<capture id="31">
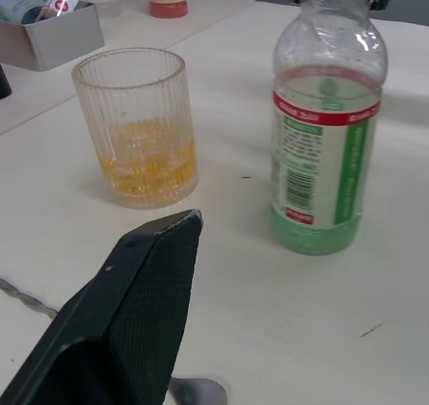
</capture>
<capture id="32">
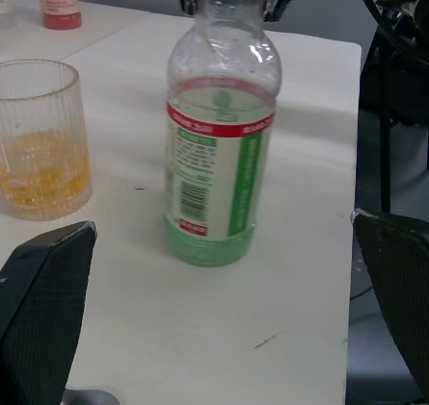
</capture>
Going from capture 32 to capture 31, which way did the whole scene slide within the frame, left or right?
right
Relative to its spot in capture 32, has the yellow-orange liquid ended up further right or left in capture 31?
right
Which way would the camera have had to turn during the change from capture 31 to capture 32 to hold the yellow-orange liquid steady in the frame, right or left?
left
